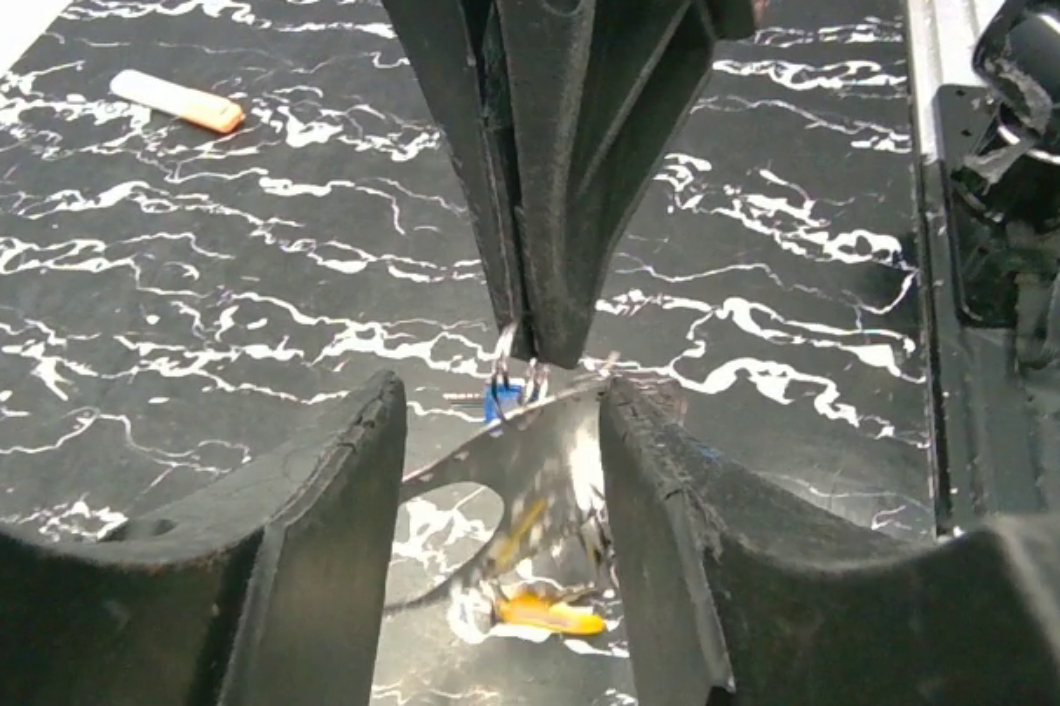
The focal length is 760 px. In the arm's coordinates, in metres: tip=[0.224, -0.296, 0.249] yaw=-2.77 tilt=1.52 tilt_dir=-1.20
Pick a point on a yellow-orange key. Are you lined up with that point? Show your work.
Yellow-orange key: at (553, 616)
Going straight down, the gripper lands at: (530, 649)
Gap right in the picture: about 0.010 m
Gap up in the picture: about 0.013 m
Picture right, in the arm's axes = (cos(yaw), sin(yaw)) = (cos(-2.77), sin(-2.77)) = (-0.932, -0.363)
Picture up, in the arm's axes = (-sin(yaw), cos(yaw)) = (0.363, -0.932)
Move = gap right * picture right + gap up * picture up = 0.010 * (-0.932, -0.363) + 0.013 * (0.363, -0.932) = (-0.005, -0.016) m
Goal = tip + move = (0.224, -0.296) + (-0.005, -0.016) = (0.219, -0.312) m
Distance to move = sqrt((-0.005)^2 + (-0.016)^2) = 0.017 m
Lined up (within 0.02 m)? 0.017 < 0.02, so yes
